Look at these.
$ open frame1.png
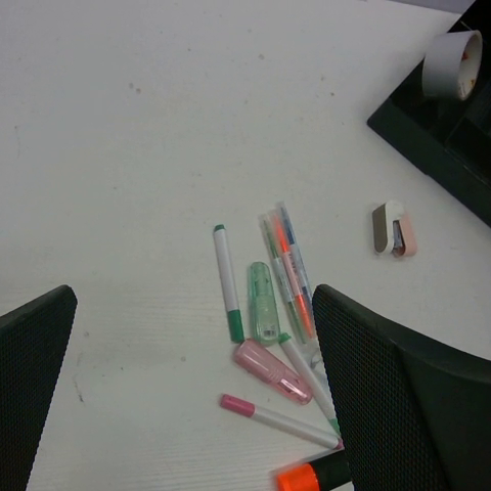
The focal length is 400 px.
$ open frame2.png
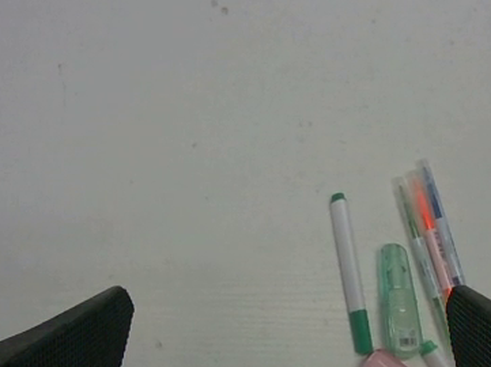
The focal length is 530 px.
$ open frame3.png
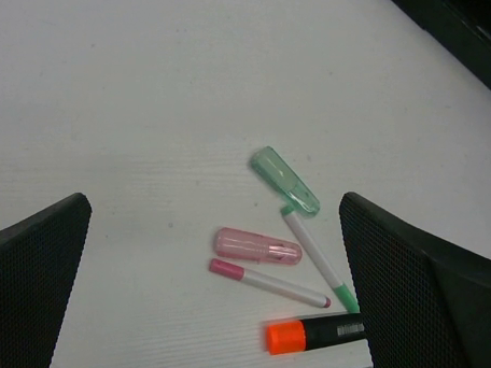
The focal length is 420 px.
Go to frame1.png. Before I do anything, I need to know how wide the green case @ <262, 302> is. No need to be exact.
3 centimetres wide.
